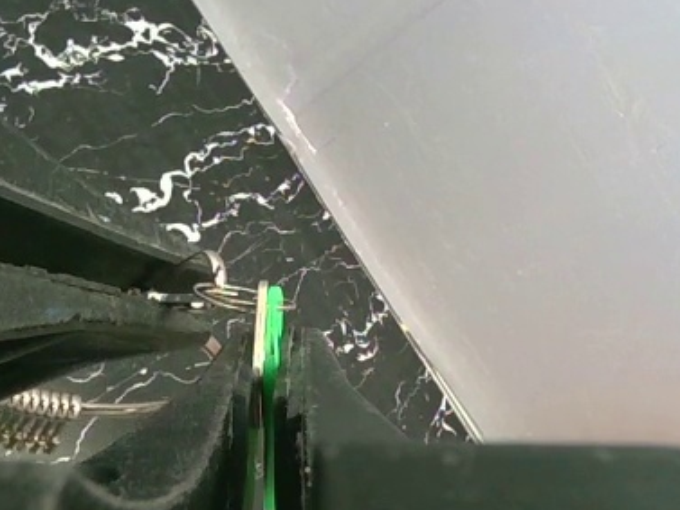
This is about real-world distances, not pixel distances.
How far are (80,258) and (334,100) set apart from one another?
59.9 cm

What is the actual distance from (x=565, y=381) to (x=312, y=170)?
0.332 meters

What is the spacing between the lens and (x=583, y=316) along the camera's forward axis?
680mm

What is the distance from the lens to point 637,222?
2.065 ft

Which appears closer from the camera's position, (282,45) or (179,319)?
(179,319)

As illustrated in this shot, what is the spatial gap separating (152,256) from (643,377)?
62.1 cm

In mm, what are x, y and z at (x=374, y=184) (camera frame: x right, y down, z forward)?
(35, -72, 736)

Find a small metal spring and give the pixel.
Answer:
(24,420)

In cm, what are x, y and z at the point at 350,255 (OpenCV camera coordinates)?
(1.0, 0.0, 73.0)

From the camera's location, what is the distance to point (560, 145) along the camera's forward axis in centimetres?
63.8

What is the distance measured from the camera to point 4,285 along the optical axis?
0.390 ft

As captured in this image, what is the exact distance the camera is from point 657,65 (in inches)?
22.92

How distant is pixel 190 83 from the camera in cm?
67.2

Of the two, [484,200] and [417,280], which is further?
[417,280]

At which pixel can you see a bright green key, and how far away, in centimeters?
(269,323), 12.6 centimeters

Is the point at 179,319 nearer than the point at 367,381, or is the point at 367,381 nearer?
the point at 179,319

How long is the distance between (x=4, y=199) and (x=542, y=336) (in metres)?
0.642

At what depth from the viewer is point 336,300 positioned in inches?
26.98

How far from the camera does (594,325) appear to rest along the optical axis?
678 millimetres
